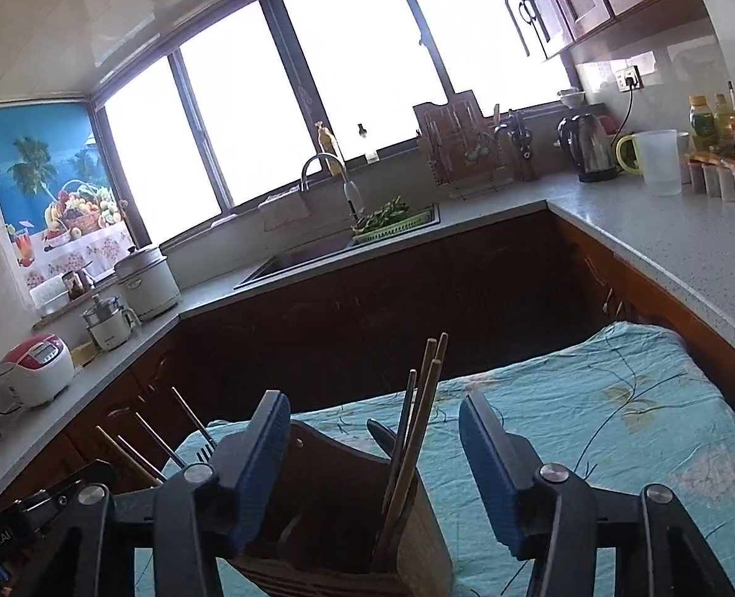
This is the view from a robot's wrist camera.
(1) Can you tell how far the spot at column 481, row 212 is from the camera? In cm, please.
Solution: 108.9 cm
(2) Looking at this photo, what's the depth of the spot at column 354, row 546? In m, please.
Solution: 0.196 m
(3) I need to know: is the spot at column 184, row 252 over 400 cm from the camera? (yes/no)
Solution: No
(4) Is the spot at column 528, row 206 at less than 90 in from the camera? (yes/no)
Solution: Yes
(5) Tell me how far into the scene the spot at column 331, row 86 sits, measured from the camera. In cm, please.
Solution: 159.4 cm
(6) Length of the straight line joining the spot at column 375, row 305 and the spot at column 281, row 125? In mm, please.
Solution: 1099 mm
